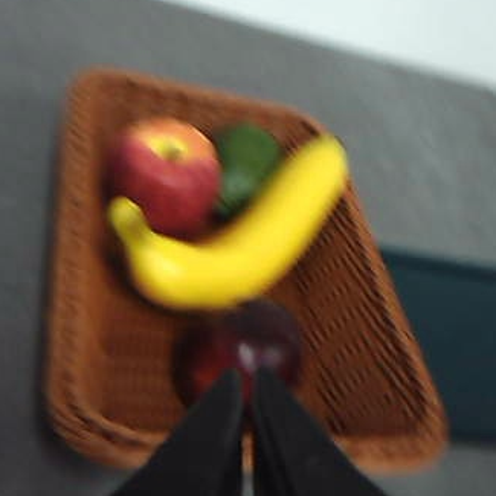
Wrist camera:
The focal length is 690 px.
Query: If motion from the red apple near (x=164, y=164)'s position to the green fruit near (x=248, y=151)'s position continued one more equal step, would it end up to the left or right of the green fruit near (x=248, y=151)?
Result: Right
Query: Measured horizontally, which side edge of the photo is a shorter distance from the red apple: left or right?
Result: Left
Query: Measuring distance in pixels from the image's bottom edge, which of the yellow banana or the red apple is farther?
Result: The red apple
